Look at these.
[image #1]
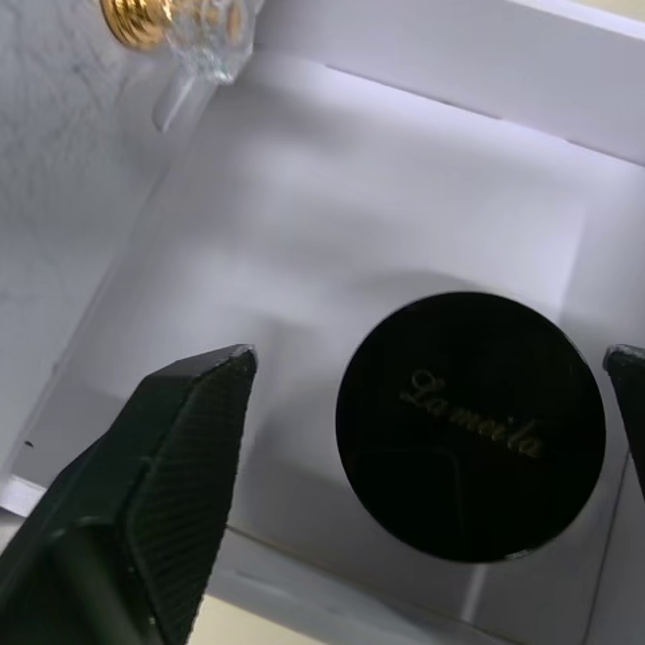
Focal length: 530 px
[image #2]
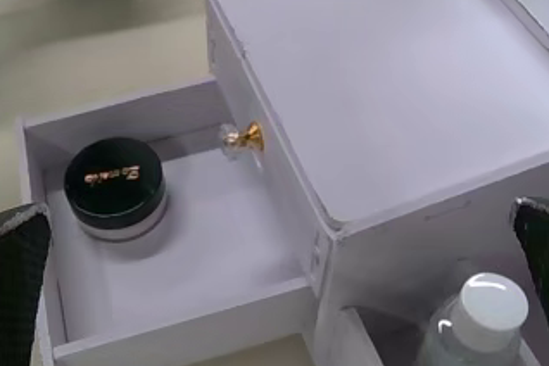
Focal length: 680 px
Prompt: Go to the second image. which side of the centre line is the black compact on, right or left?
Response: Left

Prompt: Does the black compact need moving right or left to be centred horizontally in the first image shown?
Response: Left

